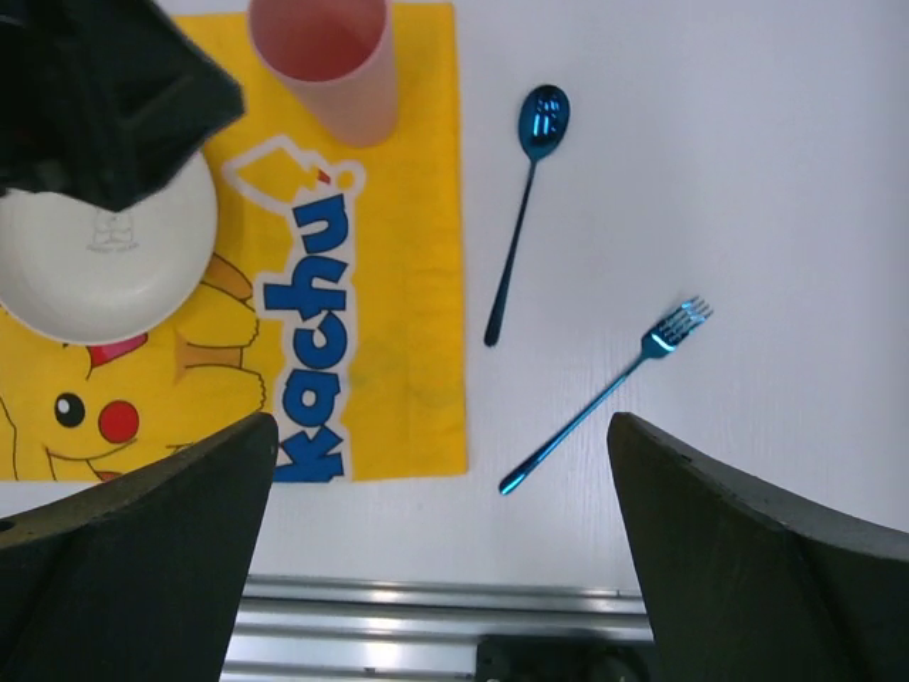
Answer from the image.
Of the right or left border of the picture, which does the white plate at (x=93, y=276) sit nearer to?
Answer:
left
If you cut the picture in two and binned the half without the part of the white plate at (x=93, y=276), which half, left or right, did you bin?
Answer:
right
